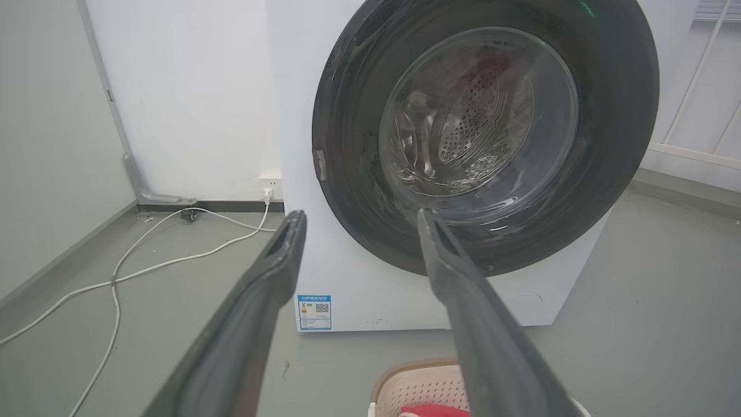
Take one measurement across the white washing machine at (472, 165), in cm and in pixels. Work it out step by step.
Actual size ≈ 55.0 cm
Endpoints: (282, 165), (638, 165)
Apparent size = 638 - 282 = 356 px
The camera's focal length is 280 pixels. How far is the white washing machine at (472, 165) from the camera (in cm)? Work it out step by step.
Depth = focal length * actual size / apparent size = 280 * 55.0 / 356 = 43.3 cm
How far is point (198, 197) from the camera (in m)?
1.17
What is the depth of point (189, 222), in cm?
112.5
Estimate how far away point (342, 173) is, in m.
0.43
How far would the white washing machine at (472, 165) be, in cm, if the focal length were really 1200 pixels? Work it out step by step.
Depth = focal length * actual size / apparent size = 1200 * 55.0 / 356 = 185.4 cm
